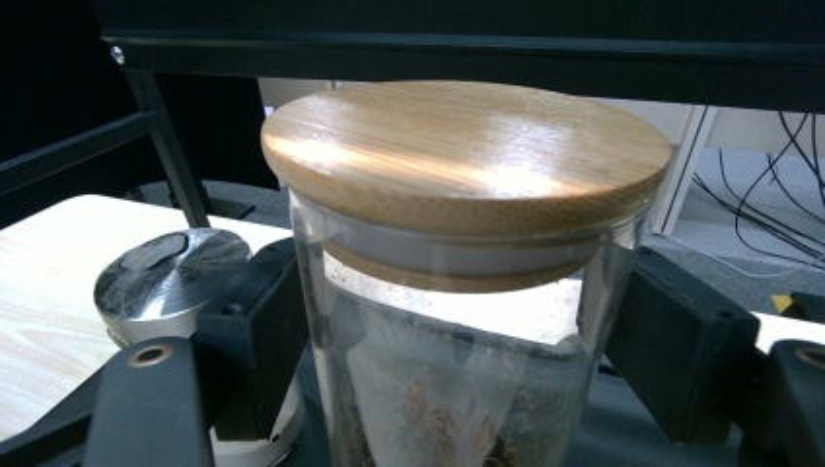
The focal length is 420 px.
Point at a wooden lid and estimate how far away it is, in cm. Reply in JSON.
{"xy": [479, 160], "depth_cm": 5.0}
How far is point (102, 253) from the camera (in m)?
0.370
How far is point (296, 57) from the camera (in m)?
0.193
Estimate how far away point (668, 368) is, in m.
0.076
